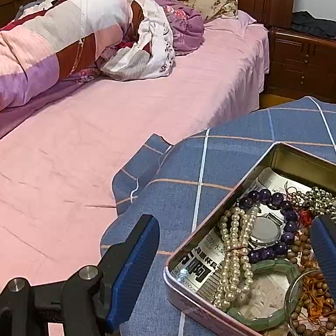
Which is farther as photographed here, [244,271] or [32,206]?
[32,206]

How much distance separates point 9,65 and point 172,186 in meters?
0.675

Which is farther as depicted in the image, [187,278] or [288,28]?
[288,28]

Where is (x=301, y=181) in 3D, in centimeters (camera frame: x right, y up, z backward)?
(15.3, -1.7, -28.4)

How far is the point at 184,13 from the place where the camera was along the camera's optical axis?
1.073 meters

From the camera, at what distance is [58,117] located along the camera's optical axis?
0.728 m

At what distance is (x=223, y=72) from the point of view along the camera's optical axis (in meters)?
0.927

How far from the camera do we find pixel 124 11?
87.6 cm

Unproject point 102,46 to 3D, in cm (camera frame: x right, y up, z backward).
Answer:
(-24.4, 40.4, -84.4)

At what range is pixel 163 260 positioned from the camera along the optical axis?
0.744 ft

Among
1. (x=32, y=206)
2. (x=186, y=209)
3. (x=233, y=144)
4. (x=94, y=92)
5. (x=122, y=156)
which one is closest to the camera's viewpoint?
(x=186, y=209)

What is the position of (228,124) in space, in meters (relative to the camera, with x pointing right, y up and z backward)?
(0.086, 0.063, -0.377)

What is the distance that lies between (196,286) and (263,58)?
4.511ft

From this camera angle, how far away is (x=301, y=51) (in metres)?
1.387

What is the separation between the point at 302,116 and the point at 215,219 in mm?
259

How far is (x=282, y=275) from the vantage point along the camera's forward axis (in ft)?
0.667

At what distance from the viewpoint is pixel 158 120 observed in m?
0.681

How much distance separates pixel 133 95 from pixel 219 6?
1004 millimetres

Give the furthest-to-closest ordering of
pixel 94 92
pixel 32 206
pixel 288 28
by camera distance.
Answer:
pixel 288 28
pixel 94 92
pixel 32 206

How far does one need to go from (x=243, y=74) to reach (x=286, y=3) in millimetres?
864

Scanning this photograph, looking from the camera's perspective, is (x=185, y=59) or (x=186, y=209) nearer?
(x=186, y=209)

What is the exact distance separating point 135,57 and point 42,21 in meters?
0.354

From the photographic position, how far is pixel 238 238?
0.717ft
